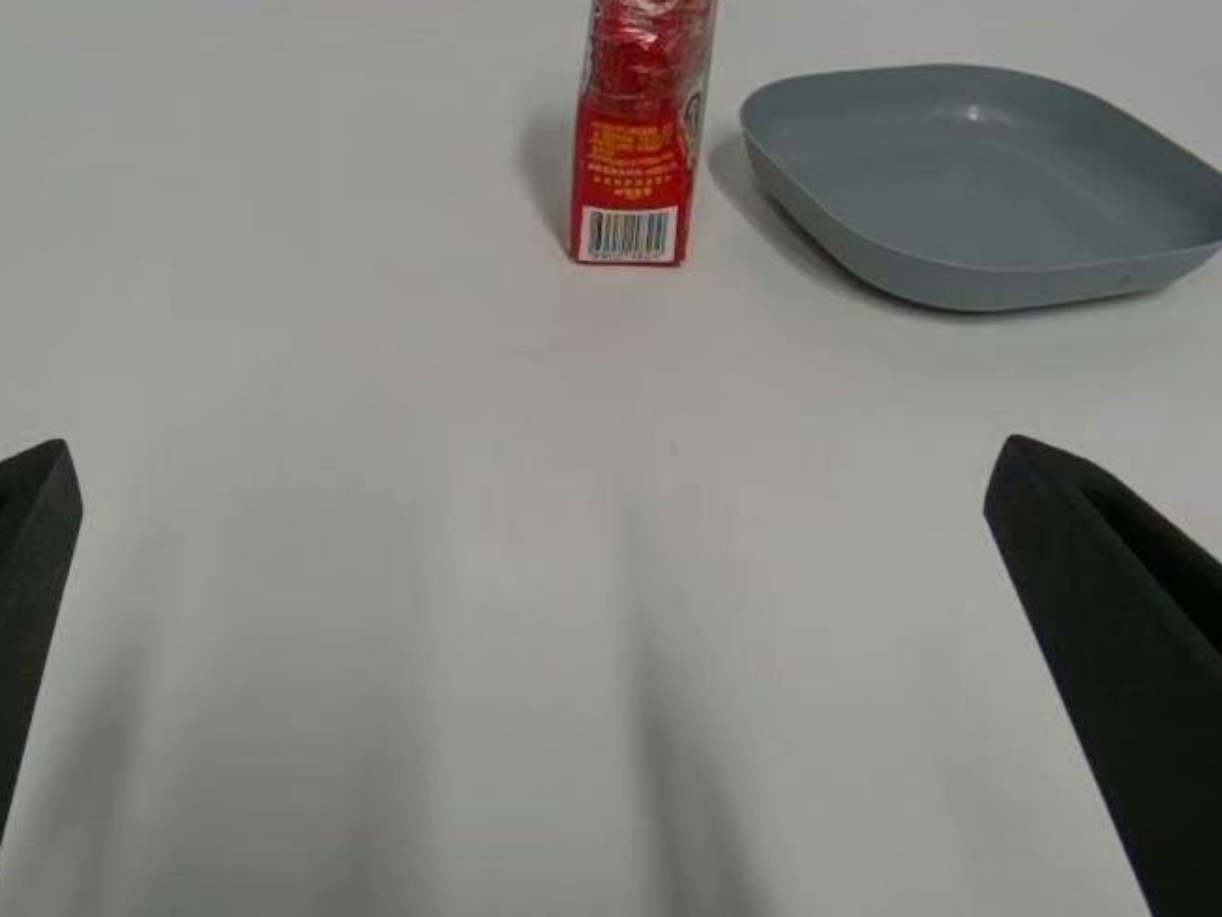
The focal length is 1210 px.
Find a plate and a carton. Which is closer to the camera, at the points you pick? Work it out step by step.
Plate: at (983, 177), depth ≈ 40.6 cm
Carton: at (640, 83), depth ≈ 32.0 cm
Comparison: 32.0 < 40.6
Closer to the camera: carton
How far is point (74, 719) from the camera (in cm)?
23.0
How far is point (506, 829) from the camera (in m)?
0.214
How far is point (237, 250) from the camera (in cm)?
36.3
